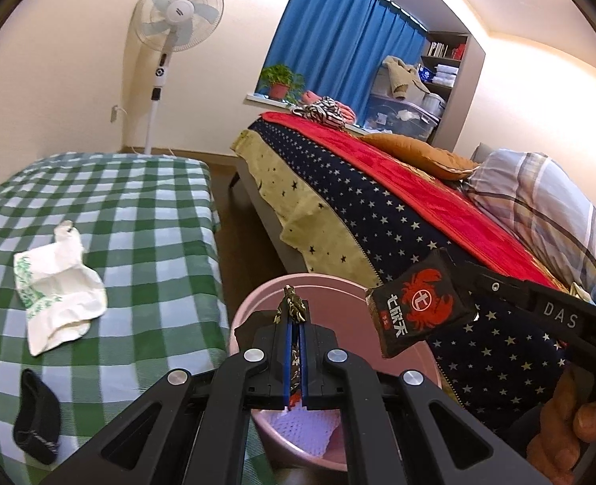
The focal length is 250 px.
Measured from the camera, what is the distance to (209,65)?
108.6 cm

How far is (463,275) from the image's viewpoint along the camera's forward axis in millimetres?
143

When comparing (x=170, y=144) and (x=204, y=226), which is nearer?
(x=204, y=226)

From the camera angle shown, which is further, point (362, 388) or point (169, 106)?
point (169, 106)

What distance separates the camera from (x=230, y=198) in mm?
1199

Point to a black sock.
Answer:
(35, 416)

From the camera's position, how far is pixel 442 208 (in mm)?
328

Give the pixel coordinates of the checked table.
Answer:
(137, 209)

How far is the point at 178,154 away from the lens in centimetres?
132.1

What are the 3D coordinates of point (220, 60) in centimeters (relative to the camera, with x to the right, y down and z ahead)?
(-44.9, -106.8, 109.6)

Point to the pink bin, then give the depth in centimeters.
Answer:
(256, 301), 25.7 centimeters

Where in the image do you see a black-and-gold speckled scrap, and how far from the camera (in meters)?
[293,303], 0.109 meters

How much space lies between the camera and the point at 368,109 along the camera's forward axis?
7.379ft

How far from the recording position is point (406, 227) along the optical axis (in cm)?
32.2

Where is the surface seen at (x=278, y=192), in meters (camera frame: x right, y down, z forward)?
(-0.056, -0.139, 0.680)

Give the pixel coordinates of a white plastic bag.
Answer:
(57, 281)

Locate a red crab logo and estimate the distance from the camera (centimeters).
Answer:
[415, 305], 17.0 centimeters

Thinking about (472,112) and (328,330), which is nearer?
(328,330)

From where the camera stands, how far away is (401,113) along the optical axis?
74.72 inches

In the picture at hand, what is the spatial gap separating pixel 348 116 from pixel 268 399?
1921 millimetres

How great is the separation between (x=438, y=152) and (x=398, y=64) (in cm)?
186.5

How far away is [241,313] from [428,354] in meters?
0.237

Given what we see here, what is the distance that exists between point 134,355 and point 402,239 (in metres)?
0.339
